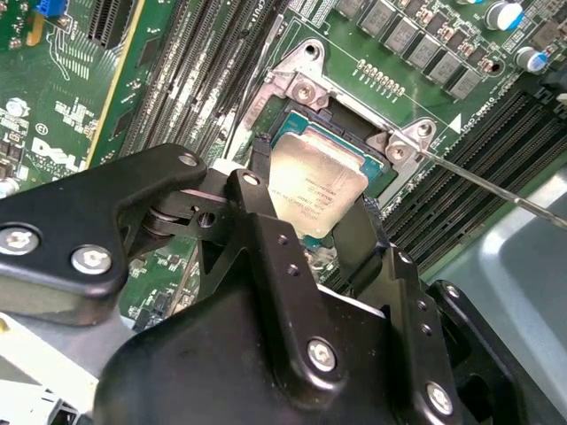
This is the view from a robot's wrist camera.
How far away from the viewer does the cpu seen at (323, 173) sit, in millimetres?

About 145 millimetres.

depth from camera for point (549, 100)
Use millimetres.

About 123 millimetres.

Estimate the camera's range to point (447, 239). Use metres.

About 0.173 metres.

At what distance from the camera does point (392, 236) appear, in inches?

About 6.9 inches.

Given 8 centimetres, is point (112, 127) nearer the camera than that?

No.

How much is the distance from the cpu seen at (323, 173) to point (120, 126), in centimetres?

About 8.1 centimetres.

